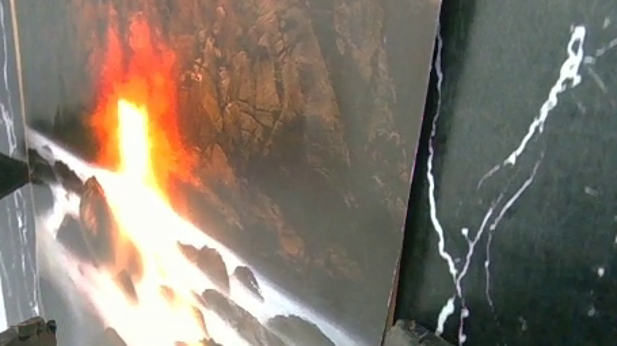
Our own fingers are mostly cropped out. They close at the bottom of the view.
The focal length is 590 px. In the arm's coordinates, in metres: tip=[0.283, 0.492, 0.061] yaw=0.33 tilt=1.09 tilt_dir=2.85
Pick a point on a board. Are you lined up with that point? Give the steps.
Board: pixel (223, 60)
Spot straight below the gripper: (332, 299)
Gap right in the image ≈ -0.054 m
Gap up in the image ≈ 0.065 m
Image right, in the arm's axes = (cos(yaw), sin(yaw)) = (cos(0.33), sin(0.33)) = (0.946, 0.324)
Image up, in the arm's axes = (-sin(yaw), cos(yaw)) = (-0.324, 0.946)
Move = gap right * image right + gap up * image up = -0.054 * (0.946, 0.324) + 0.065 * (-0.324, 0.946) = (-0.072, 0.044) m
Goal = tip + move = (0.283, 0.492) + (-0.072, 0.044) = (0.211, 0.536) m
Distance to move = sqrt((-0.072)^2 + 0.044^2) = 0.084 m
Lined up (within 0.02 m)? 0.084 >= 0.02, so no
